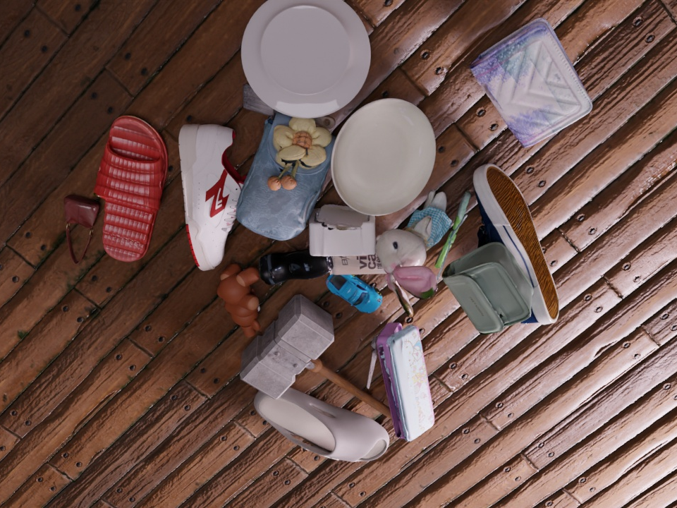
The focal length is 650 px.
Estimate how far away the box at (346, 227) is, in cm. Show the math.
Endpoints: (309, 229), (375, 229)
Physical size: about 10.6 cm
Apparent size = 375 - 309 = 66 px
Distance = focal length * physical size / apparent size = 650 * 10.6 / 66 = 104.4 cm
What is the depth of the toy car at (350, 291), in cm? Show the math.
Endpoints: (329, 275), (378, 307)
Physical size: about 10.1 cm
Apparent size = sqrt((378 - 329)^2 + (307 - 275)^2) = 59 px
Distance = focal length * physical size / apparent size = 650 * 10.1 / 59 = 111.3 cm
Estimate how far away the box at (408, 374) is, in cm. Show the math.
Endpoints: (394, 323), (417, 437)
Physical size: about 20.6 cm
Apparent size = sqrt((417 - 394)^2 + (437 - 323)^2) = 116 px
Distance = focal length * physical size / apparent size = 650 * 20.6 / 116 = 115.4 cm
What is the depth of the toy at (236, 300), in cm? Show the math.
Endpoints: (247, 267), (247, 336)
Physical size: about 11.8 cm
Apparent size = 336 - 267 = 69 px
Distance = focal length * physical size / apparent size = 650 * 11.8 / 69 = 111.2 cm
